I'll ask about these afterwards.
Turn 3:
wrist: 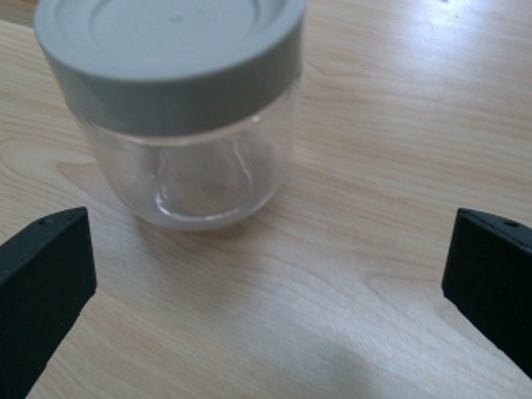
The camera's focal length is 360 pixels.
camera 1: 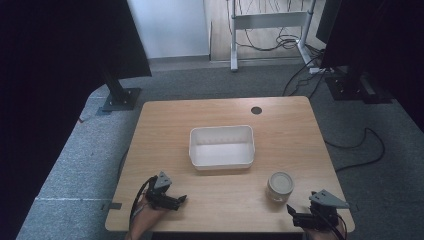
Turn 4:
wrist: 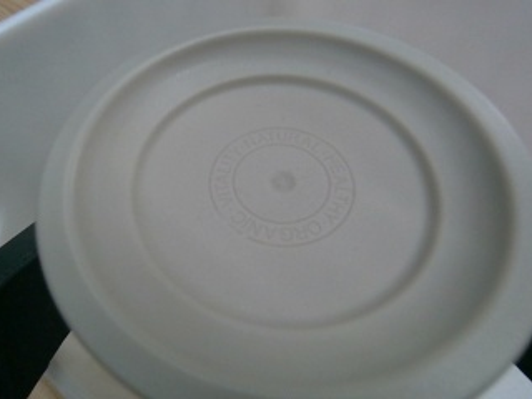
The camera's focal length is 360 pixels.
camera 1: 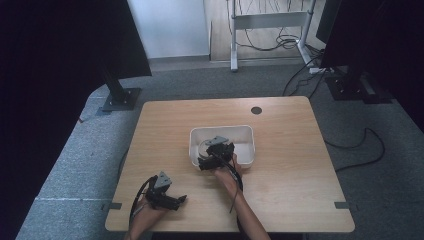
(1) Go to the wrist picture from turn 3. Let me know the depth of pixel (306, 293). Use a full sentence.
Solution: The distance between the camera and pixel (306, 293) comes out to 144 millimeters.
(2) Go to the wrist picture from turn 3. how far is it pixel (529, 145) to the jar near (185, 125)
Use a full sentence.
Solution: The distance of pixel (529, 145) from the jar near (185, 125) is about 183 millimeters.
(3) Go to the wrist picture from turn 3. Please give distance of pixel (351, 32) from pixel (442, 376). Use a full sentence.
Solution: The real-world distance between pixel (351, 32) and pixel (442, 376) is approximately 207 millimeters.
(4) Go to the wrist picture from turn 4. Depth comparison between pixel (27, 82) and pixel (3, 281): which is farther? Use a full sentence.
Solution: Of the pair pixel (27, 82) and pixel (3, 281), the one farther out is pixel (27, 82).
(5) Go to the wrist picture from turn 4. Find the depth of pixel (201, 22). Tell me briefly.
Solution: The camera sees pixel (201, 22) at a depth of 119 millimeters.
